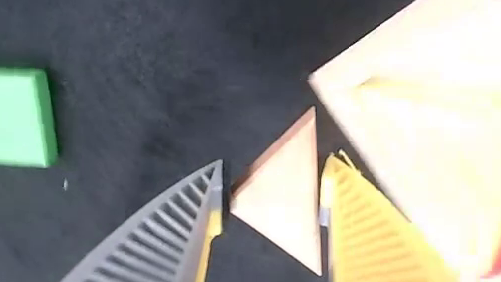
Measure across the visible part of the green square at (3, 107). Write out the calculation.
Real span ~ 3.6 cm
Opposite edges: (3, 67), (3, 165)
Apparent span = 165 - 67 = 98 px
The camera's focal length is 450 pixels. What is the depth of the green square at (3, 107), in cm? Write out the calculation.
Depth = focal length * real span / apparent span = 450 * 3.6 / 98 = 16.5 cm
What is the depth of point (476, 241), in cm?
17.8
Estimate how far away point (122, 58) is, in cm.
15.5
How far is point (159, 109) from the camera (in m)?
0.162
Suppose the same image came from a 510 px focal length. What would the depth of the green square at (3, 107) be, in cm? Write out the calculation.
Depth = focal length * real span / apparent span = 510 * 3.6 / 98 = 18.7 cm
